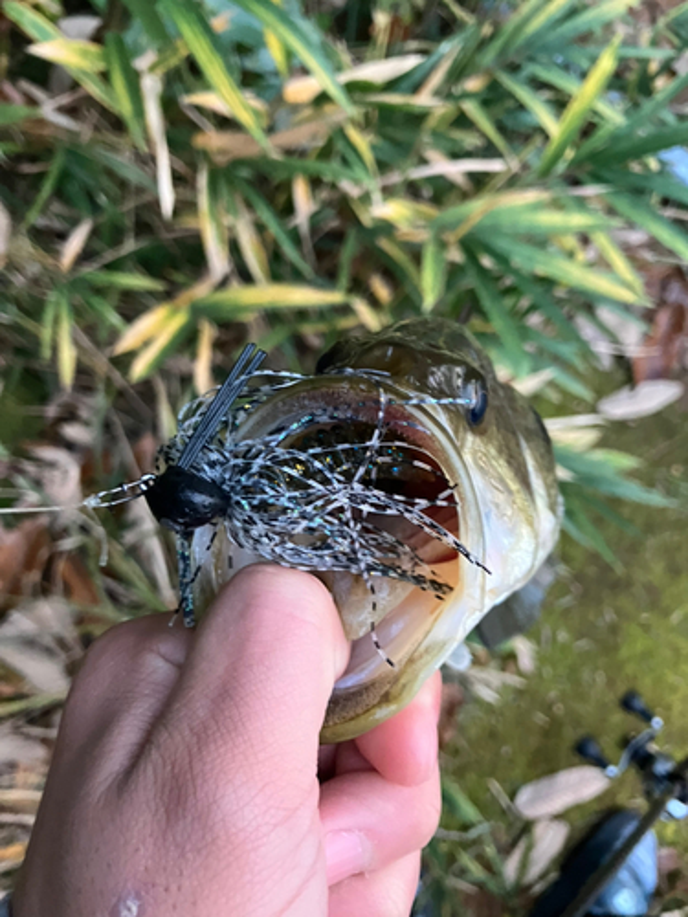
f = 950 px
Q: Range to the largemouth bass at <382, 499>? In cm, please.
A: 20.3 cm
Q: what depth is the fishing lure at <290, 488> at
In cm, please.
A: 21.3 cm
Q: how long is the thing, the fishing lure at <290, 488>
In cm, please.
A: 8.5 cm
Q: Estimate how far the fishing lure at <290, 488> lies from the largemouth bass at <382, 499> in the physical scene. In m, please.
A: 0.023 m
